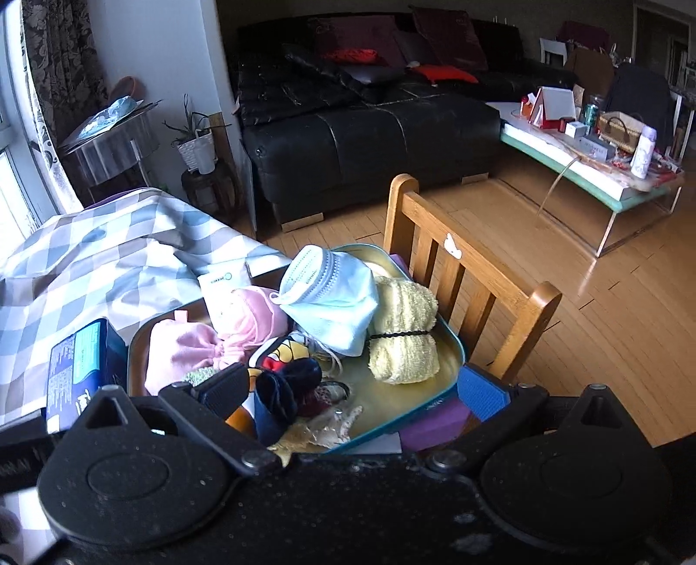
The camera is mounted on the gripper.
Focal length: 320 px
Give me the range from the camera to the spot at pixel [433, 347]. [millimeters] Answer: 260 mm.
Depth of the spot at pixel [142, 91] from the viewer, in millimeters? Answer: 862 mm.
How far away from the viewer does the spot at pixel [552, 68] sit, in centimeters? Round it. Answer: 204 cm.
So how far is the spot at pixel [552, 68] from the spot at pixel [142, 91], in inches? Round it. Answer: 123 in.
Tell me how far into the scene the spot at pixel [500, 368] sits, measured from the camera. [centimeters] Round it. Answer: 28 cm.
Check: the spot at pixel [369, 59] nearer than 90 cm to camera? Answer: Nope.
